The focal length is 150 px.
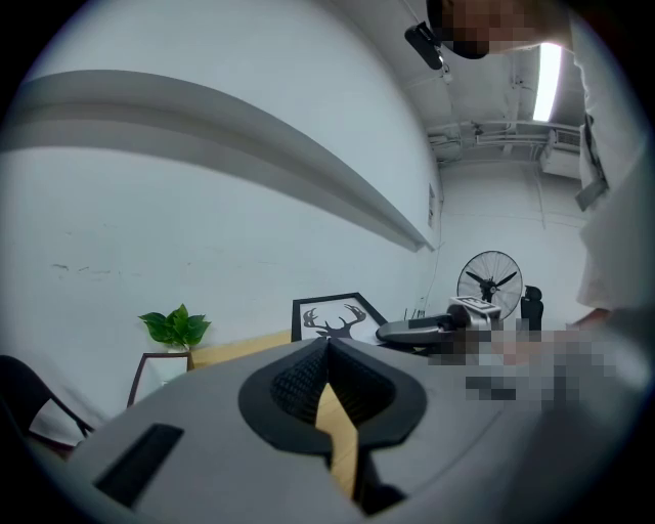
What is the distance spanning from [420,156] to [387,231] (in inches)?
42.72

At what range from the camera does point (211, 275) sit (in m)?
0.44

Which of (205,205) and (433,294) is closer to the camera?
(205,205)

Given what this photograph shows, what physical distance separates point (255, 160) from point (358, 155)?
0.45 metres

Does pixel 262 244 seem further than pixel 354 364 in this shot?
Yes

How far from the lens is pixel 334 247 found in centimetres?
82.4

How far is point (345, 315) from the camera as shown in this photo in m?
0.27

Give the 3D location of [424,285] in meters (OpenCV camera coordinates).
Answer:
(1.610, 0.384, 2.330)

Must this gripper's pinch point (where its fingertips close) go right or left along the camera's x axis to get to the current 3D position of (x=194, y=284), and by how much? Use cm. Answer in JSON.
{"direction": "left", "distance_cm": 43.4}

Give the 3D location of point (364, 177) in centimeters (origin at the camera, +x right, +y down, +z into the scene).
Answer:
(17.4, -40.0, 66.4)

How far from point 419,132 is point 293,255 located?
2.15 metres

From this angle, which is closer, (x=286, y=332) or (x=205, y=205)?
(x=205, y=205)

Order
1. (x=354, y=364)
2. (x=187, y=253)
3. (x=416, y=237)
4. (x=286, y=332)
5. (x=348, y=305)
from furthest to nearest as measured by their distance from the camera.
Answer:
(x=416, y=237) > (x=286, y=332) > (x=187, y=253) > (x=348, y=305) > (x=354, y=364)

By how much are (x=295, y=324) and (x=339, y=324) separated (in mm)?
74

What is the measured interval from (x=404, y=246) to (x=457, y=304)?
5.225 feet

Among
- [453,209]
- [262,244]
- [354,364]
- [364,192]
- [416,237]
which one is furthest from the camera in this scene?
[453,209]

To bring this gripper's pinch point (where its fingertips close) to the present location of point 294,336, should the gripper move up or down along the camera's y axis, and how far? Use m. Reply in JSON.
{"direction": "down", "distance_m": 0.061}

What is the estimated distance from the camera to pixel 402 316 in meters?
1.93

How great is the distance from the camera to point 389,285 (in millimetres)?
1424

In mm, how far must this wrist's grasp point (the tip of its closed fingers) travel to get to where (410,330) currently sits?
130

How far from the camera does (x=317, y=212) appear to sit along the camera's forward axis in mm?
714

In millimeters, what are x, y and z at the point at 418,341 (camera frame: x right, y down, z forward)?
(120, 106, 176)

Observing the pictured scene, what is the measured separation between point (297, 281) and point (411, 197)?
119.5 centimetres

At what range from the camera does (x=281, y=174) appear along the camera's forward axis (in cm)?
56.1

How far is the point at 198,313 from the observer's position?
412 mm

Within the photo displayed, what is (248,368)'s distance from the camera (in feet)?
0.21

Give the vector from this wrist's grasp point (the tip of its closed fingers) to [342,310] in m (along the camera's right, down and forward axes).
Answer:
(0.019, 0.039, 0.175)
